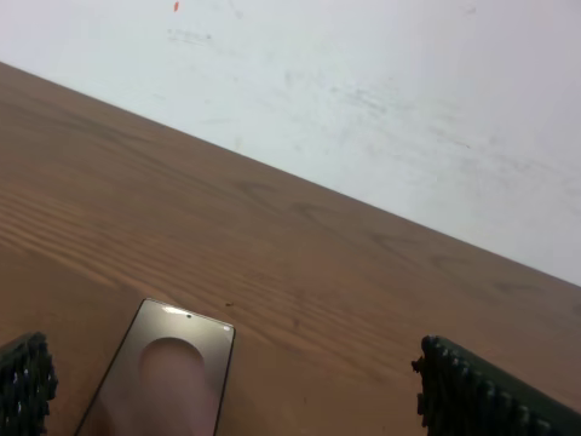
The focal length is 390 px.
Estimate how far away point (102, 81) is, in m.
0.593
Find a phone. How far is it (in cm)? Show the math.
Pixel: (161, 389)
Edges: (111, 365), (220, 400)
Span in the image = √((220 − 111)² + (400 − 365)²) = 114 px
Actual span ≈ 7.7 cm
Depth = focal length × actual span / span in the image = 390 × 7.7 / 114 = 26.3 cm
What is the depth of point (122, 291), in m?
0.314
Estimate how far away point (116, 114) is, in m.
0.582
